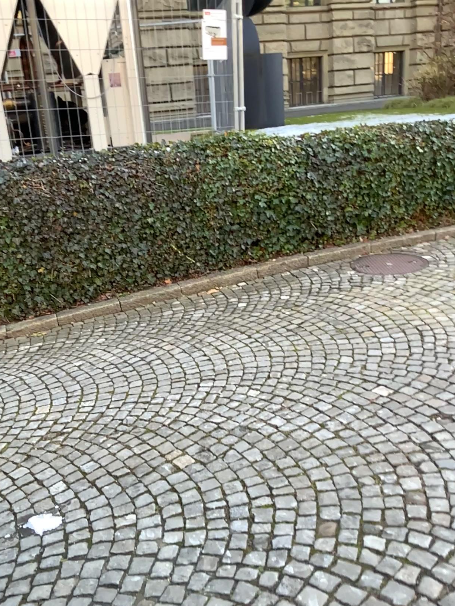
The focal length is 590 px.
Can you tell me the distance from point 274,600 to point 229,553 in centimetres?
32

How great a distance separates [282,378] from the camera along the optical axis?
3997 mm

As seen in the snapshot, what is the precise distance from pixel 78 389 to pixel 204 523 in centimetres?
190

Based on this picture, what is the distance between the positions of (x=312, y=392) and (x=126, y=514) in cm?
150

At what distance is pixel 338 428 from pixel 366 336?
1.38 m

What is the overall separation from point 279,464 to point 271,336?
1.78m

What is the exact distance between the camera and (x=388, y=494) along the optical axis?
2.66 m

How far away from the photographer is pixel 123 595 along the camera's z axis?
7.36 feet

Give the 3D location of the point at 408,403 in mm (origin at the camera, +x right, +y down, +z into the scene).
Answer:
(1058, 590, 3480)

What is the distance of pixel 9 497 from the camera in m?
3.01

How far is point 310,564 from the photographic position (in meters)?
2.28

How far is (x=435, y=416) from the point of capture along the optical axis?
3.28m

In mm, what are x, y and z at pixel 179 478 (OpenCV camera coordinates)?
(-245, 895, 2996)

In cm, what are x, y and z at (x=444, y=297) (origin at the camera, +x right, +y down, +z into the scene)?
(183, -5, 502)

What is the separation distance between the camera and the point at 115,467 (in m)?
3.17

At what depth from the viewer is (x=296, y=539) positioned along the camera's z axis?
7.98ft

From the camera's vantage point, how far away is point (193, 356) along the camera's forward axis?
178 inches
